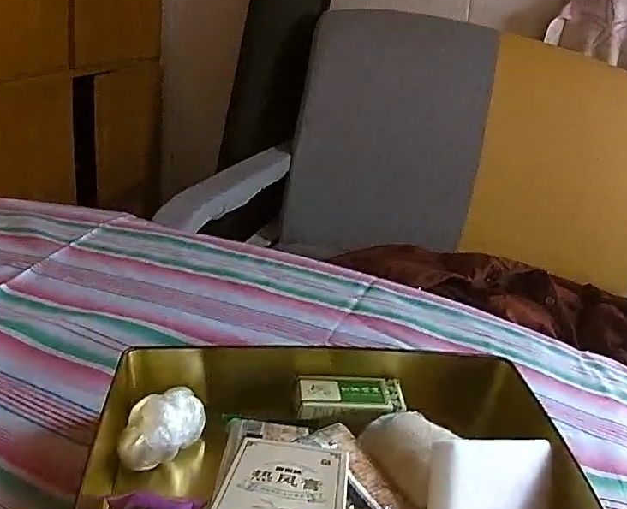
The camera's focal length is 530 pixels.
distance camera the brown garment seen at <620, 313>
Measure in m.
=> 0.794m or so.
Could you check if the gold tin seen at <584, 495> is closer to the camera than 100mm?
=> no
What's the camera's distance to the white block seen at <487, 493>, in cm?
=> Roughly 24.7cm.
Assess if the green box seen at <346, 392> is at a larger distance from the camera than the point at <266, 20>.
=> no
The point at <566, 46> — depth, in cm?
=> 107.9cm from the camera.
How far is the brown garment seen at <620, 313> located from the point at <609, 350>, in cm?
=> Best guess: 9.8cm.
